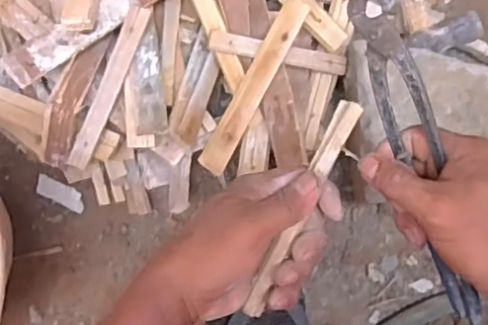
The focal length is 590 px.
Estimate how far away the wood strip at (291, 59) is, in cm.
60.9
